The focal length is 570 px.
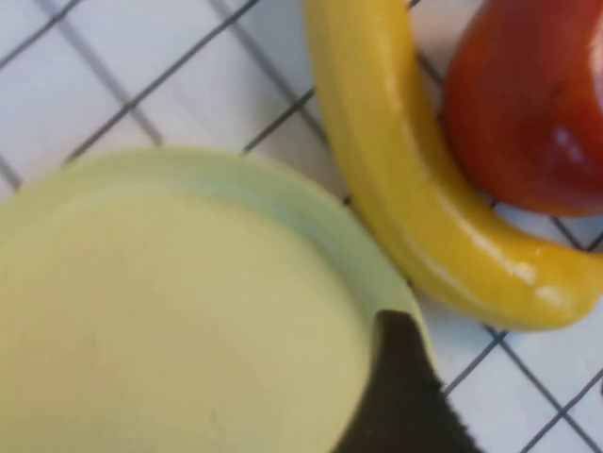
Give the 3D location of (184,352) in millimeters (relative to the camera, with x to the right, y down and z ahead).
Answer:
(-46, 48, 231)

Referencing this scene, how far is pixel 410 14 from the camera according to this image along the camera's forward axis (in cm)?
23.3

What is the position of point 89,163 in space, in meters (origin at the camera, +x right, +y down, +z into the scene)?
(-0.080, -0.027, 0.219)

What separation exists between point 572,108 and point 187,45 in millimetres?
150

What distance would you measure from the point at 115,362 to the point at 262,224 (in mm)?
81

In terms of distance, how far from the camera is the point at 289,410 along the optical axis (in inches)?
9.10

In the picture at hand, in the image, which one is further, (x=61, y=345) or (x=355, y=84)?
(x=61, y=345)

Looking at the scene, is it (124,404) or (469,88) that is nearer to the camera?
(469,88)

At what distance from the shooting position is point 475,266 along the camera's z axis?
0.638ft

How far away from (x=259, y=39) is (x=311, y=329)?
0.12 meters

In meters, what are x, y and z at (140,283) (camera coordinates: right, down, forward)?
(-0.063, 0.020, 0.228)

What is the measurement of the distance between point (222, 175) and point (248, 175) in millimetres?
10

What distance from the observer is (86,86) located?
237 millimetres

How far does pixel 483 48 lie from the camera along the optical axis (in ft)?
0.55

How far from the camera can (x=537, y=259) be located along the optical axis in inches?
7.88

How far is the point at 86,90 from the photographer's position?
0.24 meters

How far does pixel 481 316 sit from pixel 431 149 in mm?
62

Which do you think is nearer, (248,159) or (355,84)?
(355,84)

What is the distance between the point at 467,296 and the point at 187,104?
0.13 meters

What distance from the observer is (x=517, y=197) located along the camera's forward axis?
0.19 m

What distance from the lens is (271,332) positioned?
23.1 cm
